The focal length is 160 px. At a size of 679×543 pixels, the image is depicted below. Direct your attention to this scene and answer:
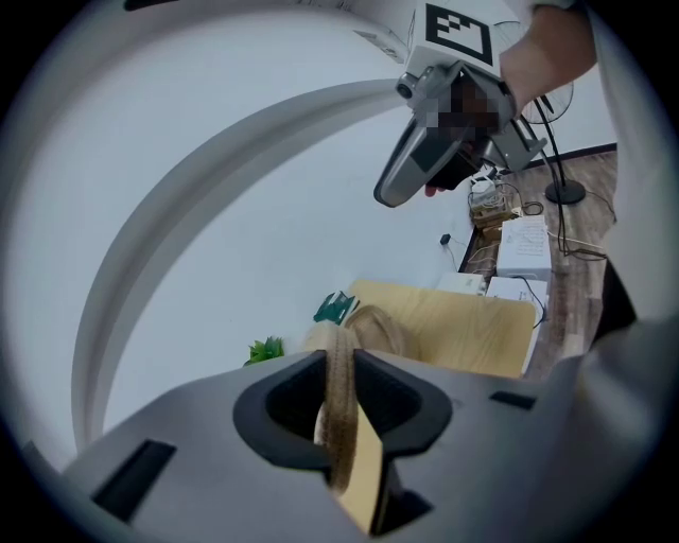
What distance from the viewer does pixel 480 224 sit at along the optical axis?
118.2 centimetres

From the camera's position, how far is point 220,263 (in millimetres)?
509

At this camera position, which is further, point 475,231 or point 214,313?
point 475,231

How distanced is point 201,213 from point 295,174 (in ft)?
1.357

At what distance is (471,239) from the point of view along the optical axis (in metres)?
1.255

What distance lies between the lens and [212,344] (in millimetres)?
495

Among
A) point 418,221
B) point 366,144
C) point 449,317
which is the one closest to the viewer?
point 449,317

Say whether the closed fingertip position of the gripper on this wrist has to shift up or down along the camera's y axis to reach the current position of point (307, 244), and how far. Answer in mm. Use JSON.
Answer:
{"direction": "up", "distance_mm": 162}

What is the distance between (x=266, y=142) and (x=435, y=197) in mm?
1119

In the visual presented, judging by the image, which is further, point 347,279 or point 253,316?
point 347,279

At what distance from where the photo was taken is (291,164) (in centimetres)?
60.8

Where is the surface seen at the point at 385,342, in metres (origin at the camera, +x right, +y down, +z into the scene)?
(0.095, 0.147, 0.307)

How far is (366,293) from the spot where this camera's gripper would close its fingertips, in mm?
498

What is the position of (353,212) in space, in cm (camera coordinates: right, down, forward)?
(6.7, -27.8, 73.4)

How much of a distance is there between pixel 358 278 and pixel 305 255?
26.9 centimetres

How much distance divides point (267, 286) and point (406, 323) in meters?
0.498

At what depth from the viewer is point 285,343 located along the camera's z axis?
24.16 inches

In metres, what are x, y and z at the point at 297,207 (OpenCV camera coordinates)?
(-0.175, -0.264, 0.626)

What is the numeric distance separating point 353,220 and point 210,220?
60.4 centimetres

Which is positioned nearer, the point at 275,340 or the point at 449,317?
the point at 449,317

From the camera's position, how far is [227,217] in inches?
20.25

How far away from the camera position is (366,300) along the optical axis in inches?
22.25

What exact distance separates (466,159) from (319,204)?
0.607m

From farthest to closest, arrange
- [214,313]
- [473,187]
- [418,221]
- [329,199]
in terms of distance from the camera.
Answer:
[473,187] > [418,221] > [329,199] > [214,313]

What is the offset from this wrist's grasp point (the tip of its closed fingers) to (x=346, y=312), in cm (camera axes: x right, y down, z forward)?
(1.5, 9.1, 43.4)

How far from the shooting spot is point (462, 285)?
0.844m

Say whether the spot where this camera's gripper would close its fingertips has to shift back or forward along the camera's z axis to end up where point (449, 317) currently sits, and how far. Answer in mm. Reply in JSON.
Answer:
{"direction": "forward", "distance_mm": 188}
